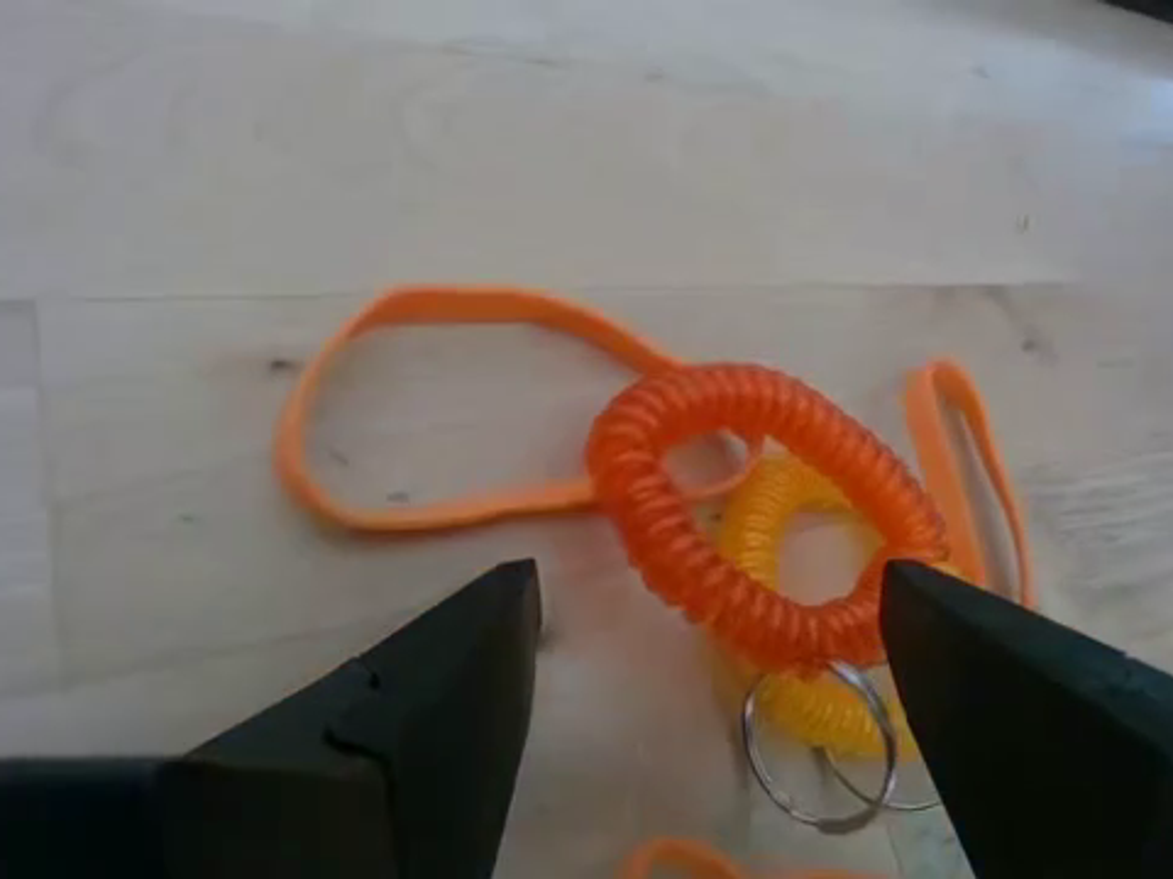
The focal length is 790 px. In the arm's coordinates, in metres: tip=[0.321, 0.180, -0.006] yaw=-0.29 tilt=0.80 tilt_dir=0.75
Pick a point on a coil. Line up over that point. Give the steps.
Coil: at (761, 511)
Going straight down, the gripper lands at: (698, 588)
Error right in the image ≈ 0.017 m
Error up in the image ≈ 0.014 m
Image right, in the arm's axes = (cos(yaw), sin(yaw)) = (cos(-0.29), sin(-0.29)) = (0.958, -0.286)
Image up, in the arm's axes = (-sin(yaw), cos(yaw)) = (0.286, 0.958)
Move = error right × image right + error up × image up = 0.017 × (0.958, -0.286) + 0.014 × (0.286, 0.958) = (0.020, 0.009) m
New position = tip + move = (0.321, 0.180) + (0.020, 0.009) = (0.341, 0.189) m
Distance to move = √(0.020² + 0.009²) = 0.022 m
Lined up already (within 0.02 m)? 0.022 ≥ 0.02, so no
